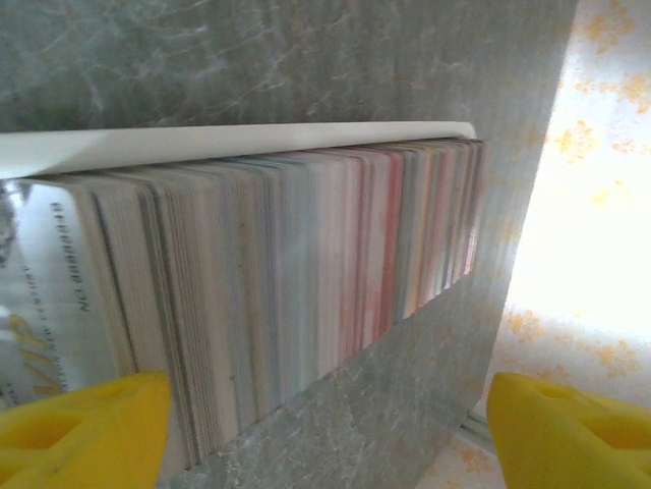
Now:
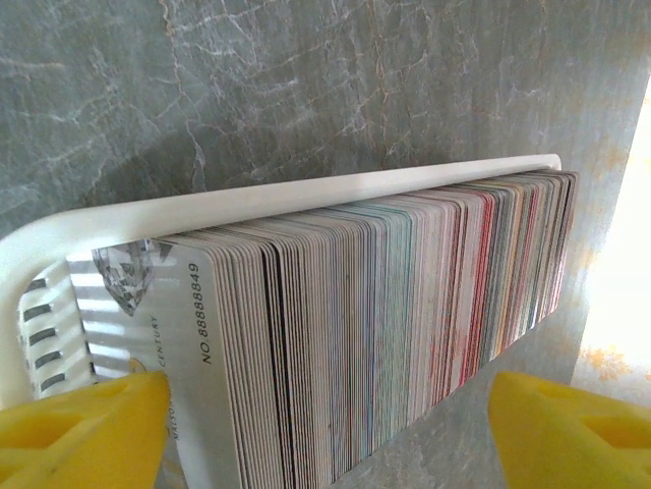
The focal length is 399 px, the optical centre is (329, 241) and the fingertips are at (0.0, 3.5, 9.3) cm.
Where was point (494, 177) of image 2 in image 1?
[408, 141]
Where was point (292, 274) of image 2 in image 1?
[176, 220]
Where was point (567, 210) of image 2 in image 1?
[477, 176]
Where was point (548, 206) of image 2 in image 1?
[458, 170]
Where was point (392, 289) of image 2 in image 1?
[293, 241]
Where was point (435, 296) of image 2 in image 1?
[342, 251]
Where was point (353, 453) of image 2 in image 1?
[260, 404]
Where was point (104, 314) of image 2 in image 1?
out of view
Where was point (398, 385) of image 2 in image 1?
[306, 338]
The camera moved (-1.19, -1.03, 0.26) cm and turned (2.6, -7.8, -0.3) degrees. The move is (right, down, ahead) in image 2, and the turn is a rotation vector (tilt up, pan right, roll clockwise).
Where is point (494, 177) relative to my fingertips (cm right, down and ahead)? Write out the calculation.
In image 1: (408, 141)
Lens distortion: small
Corrected for the turn = (408, 141) rotated by (-2.6, 7.8, 0.3) degrees = (466, 157)
Shift in x = 466 - 494 = -28 px
Pixels from centre = 466 - 329 = 137 px
Depth = (focal length * move right - pixels from centre * move ahead) / shift = (399 * (-1.19) - 137 * 0.26) / (-28) = (-474.81 - 35.62) / (-28) = -510.43 / (-28) = 18.2 cm
Right of the camera = (x - centre x) * depth / focal length = (494 - 329) * 18.2 / 399 = 7.5 cm
Down from the camera = (y - centre y) * depth / focal length = (177 - 241) * 18.2 / 399 = -2.9 cm
From the fingertips = (right, down, depth) - fingertips = (7.5, -2.9, 18.2) - (0.0, 3.5, 9.3) = (7.5, -6.4, 8.9) cm
Between the fingers? no
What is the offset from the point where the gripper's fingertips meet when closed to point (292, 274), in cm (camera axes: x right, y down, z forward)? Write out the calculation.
In image 1: (176, 220)
Lens distortion: small
Corrected for the turn = (176, 220) rotated by (-2.6, 7.8, 0.3) degrees = (236, 238)
Shift in x = 236 - 292 = -56 px
Pixels from centre = 236 - 329 = -93 px
Depth = (focal length * move right - pixels from centre * move ahead) / shift = (399 * (-1.19) - (-93) * 0.26) / (-56) = (-474.81 - (-24.18)) / (-56) = -450.63 / (-56) = 8.0 cm
Right of the camera = (x - centre x) * depth / focal length = (292 - 329) * 8.0 / 399 = -0.7 cm
Down from the camera = (y - centre y) * depth / focal length = (274 - 241) * 8.0 / 399 = 0.7 cm
From the fingertips = (right, down, depth) - fingertips = (-0.7, 0.7, 8.0) - (0.0, 3.5, 9.3) = (-0.7, -2.8, -1.3) cm
Between the fingers? no
